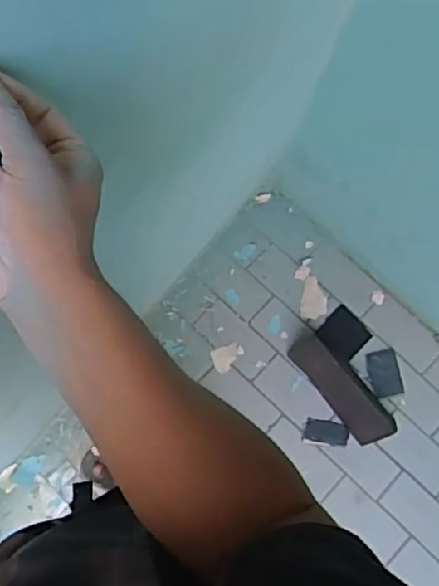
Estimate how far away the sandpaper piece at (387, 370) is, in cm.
154.7
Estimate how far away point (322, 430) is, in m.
1.51
